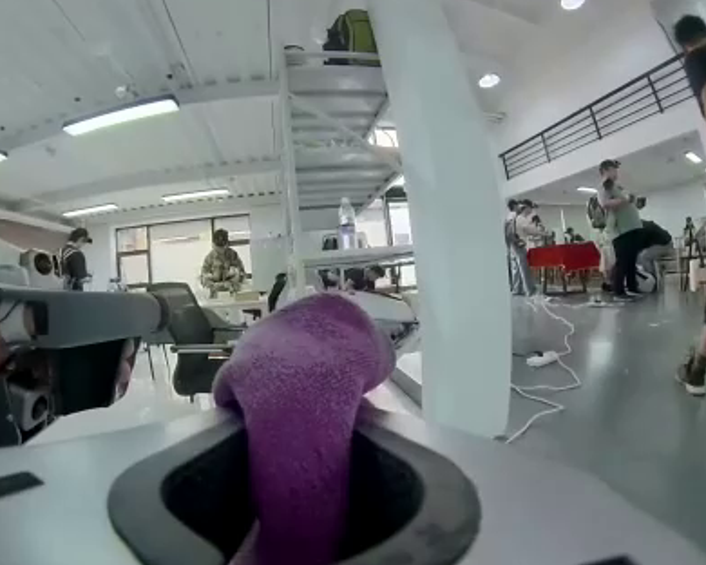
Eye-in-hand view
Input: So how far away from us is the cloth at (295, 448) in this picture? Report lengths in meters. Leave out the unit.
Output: 0.07
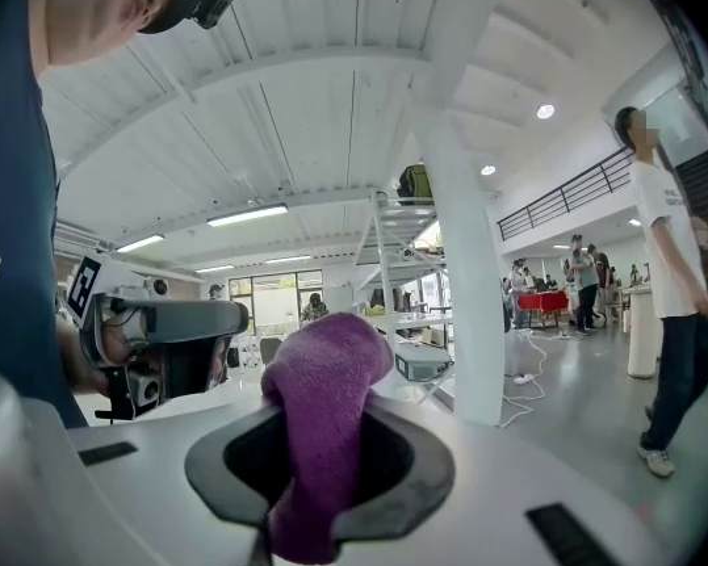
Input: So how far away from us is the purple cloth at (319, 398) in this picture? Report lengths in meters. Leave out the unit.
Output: 0.07
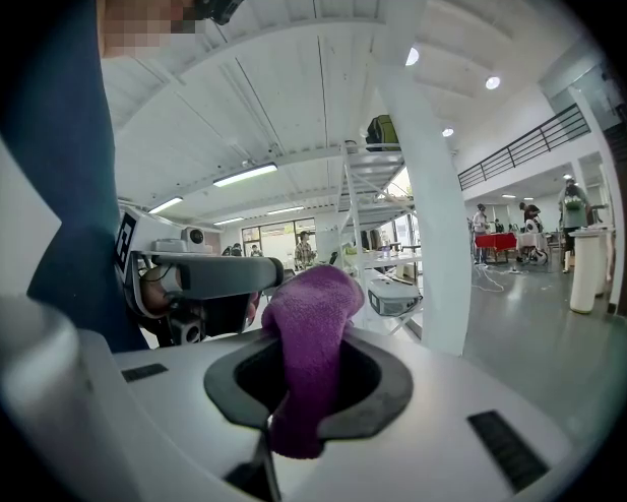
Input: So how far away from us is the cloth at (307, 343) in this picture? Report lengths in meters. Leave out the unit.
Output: 0.07
